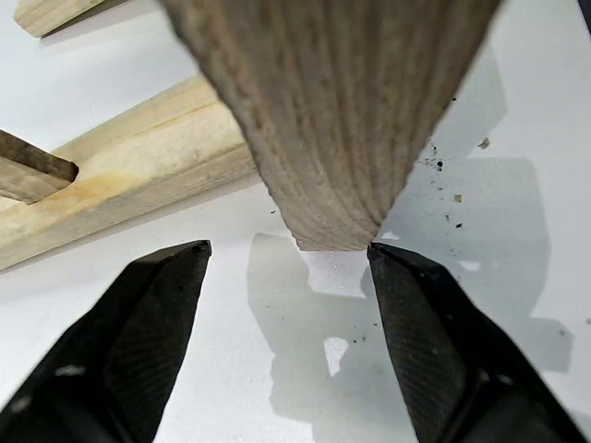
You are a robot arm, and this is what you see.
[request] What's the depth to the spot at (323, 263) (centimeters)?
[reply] 11.7 cm
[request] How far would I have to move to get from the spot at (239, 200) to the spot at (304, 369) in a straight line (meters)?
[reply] 0.079 m
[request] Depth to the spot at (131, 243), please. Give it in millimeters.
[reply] 132 mm
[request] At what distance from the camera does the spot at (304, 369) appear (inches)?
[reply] 4.3 in
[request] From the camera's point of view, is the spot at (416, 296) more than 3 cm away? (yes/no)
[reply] yes
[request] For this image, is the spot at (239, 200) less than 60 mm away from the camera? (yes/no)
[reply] no
